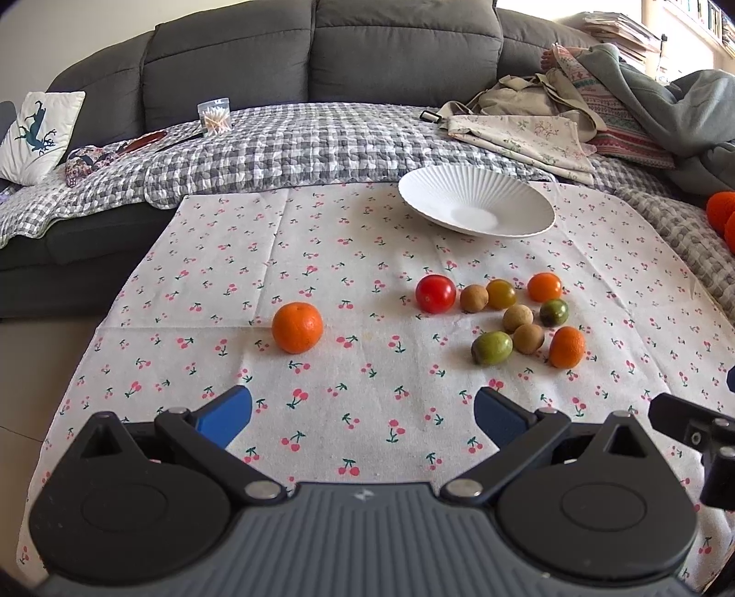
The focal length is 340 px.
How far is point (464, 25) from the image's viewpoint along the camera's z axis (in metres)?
0.744

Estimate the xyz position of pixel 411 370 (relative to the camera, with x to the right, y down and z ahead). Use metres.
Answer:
(0.038, 0.049, 0.265)

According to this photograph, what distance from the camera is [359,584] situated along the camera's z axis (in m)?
0.038

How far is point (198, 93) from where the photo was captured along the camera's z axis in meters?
0.816

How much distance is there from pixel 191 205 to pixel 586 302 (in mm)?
569

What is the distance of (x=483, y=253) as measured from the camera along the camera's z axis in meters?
0.385

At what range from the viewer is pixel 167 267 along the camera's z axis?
0.370 metres

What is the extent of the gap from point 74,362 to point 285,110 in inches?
33.89

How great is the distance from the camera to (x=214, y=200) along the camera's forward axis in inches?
19.41

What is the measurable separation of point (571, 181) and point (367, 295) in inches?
19.37

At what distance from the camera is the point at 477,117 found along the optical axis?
66.4 cm

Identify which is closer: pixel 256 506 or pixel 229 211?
pixel 256 506

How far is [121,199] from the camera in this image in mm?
498

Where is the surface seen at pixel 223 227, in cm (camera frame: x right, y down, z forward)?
(-19.4, -11.3, 44.0)

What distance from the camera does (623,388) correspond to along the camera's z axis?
0.769 ft

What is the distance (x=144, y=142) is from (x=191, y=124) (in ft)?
0.511

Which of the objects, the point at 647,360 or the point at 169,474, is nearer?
the point at 169,474

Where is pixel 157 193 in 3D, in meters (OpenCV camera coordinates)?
(-0.358, -0.200, 0.495)

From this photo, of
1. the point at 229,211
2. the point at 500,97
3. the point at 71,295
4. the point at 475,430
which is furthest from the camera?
the point at 500,97

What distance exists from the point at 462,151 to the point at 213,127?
51.1 cm

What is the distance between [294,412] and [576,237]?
17.44 inches

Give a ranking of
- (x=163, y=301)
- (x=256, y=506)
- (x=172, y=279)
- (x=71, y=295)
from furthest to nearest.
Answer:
(x=71, y=295) > (x=172, y=279) > (x=163, y=301) > (x=256, y=506)

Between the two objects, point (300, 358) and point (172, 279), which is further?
point (172, 279)
